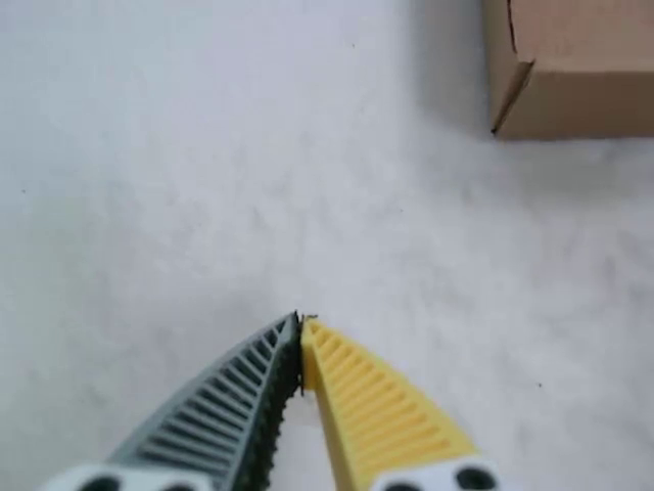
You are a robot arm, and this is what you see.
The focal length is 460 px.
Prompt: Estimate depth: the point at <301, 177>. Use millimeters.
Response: 182

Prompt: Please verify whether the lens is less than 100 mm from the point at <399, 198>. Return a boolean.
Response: False

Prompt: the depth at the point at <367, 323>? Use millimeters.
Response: 162

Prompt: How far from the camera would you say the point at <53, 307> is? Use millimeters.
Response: 176

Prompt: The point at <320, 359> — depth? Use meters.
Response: 0.114

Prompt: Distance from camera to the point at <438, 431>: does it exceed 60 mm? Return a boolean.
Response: True

